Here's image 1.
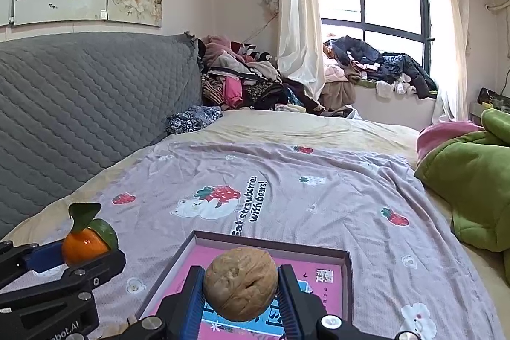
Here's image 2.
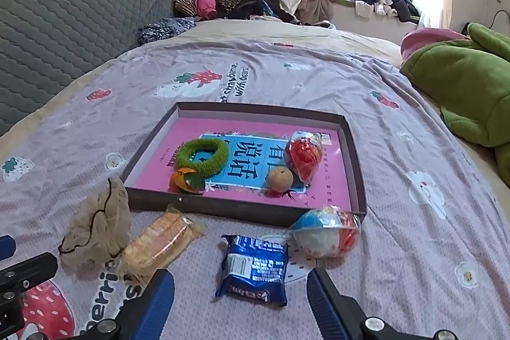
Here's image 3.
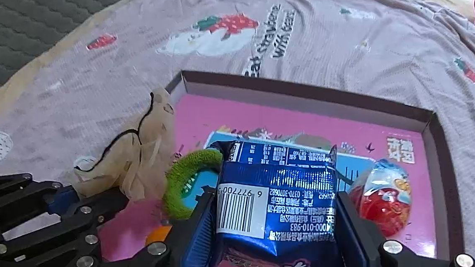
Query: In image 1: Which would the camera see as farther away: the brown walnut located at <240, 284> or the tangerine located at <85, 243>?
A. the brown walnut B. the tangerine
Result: B
